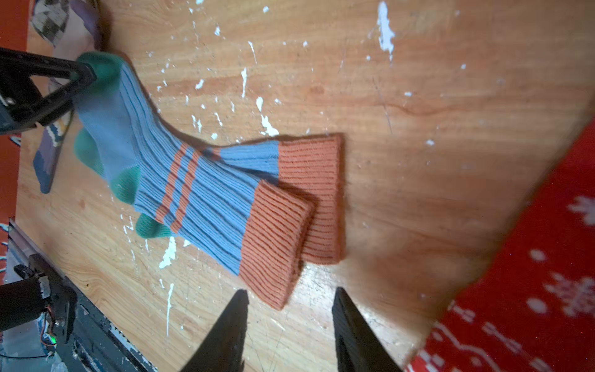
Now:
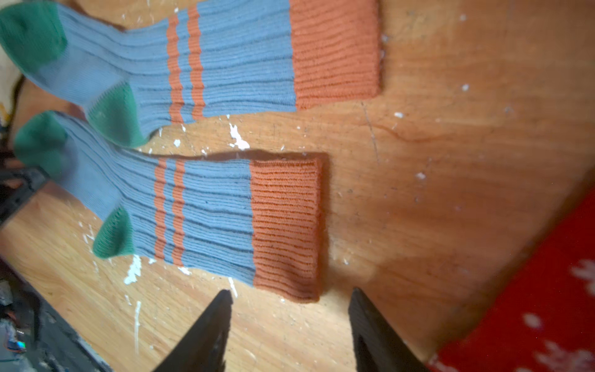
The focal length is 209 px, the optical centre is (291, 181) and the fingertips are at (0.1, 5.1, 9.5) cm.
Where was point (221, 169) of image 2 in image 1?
[253, 151]
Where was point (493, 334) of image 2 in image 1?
[504, 273]
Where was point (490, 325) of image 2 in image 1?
[501, 266]
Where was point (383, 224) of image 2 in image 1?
[398, 188]
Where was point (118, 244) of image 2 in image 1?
[155, 230]
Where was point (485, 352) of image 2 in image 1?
[498, 291]
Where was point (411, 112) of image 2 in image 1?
[418, 91]
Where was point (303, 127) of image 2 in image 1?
[326, 112]
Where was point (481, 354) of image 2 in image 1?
[495, 292]
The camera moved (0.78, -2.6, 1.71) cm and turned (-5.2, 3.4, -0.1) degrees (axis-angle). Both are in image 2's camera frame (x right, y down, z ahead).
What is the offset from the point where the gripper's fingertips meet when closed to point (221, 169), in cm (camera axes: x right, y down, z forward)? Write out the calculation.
Same point in image 1: (253, 151)
Lens distortion: small
With the camera's turn undone = (253, 151) rotated by (5.2, -3.4, 0.1) degrees = (239, 131)
Shift in y = 131 − 169 = -38 px
Pixels from centre = 131 − 181 = -50 px
Depth = (focal length × move down − pixels from centre × move ahead) ÷ shift = (209 × (-2.6) − (-50) × 1.71) ÷ (-38) = (-543.4 − (-85.5)) ÷ (-38) = -457.9 ÷ (-38) = 12.0 cm
Right of the camera = (x − centre x) × depth ÷ focal length = (221 − 291) × 12.0 ÷ 209 = -4.0 cm
Down from the camera = (y − centre y) × depth ÷ focal length = (169 − 181) × 12.0 ÷ 209 = -0.7 cm
Offset = (right, down, depth) − fingertips = (-4.0, -0.7, 12.0) − (0.1, 5.1, 9.5) = (-4.1, -5.8, 2.5) cm
Would the fingertips close on that exact spot? no
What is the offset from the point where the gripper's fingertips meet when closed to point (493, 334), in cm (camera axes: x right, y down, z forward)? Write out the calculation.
Same point in image 1: (504, 273)
Lens distortion: small
With the camera's turn undone = (504, 273) rotated by (5.2, -3.4, 0.1) degrees = (474, 247)
Shift in y = 247 − 334 = -87 px
Pixels from centre = 247 − 181 = 66 px
Depth = (focal length × move down − pixels from centre × move ahead) ÷ shift = (209 × (-2.6) − 66 × 1.71) ÷ (-87) = (-543.4 − 112.86) ÷ (-87) = -656.26 ÷ (-87) = 7.5 cm
Right of the camera ≈ 7.3 cm
Down from the camera ≈ 5.1 cm
Offset = (right, down, depth) − fingertips = (7.3, 5.1, 7.5) − (0.1, 5.1, 9.5) = (7.2, 0.0, -2.0) cm
Would the fingertips close on that exact spot? no
